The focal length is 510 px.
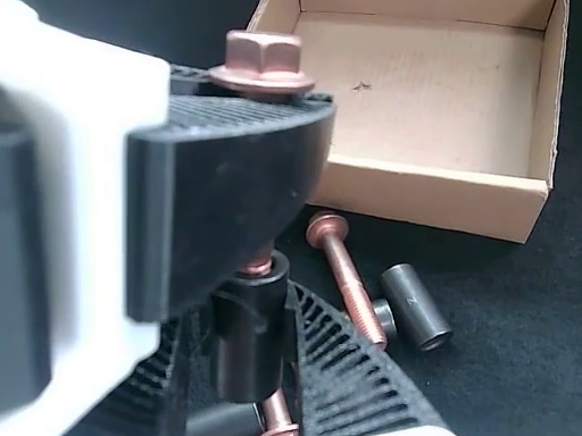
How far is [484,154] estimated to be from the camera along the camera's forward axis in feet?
0.83

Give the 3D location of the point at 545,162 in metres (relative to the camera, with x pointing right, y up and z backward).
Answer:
(0.101, 0.022, -0.213)

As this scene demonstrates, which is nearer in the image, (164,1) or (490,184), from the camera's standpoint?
(490,184)

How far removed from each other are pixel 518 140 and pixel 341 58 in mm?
104

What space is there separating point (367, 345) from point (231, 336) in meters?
0.03

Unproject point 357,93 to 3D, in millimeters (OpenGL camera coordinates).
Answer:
(36, 67, -282)

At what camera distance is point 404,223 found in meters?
0.24

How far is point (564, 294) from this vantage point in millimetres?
215

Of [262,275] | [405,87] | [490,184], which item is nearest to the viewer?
[262,275]

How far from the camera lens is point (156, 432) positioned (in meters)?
0.08

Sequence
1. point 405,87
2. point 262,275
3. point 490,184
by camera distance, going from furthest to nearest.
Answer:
point 405,87
point 490,184
point 262,275

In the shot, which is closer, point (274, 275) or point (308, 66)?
point (274, 275)

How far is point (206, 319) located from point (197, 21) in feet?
0.88

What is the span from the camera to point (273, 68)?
94mm

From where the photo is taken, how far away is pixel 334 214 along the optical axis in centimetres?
23.6

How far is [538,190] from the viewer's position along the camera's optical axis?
0.647ft

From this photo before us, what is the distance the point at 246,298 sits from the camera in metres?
0.12

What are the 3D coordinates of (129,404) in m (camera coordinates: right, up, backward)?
(-0.028, -0.032, -0.087)

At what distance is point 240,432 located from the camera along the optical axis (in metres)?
0.21

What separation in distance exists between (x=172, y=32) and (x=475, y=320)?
25.3 centimetres

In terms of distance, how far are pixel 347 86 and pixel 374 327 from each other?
0.449 feet

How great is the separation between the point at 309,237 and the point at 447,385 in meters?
0.08
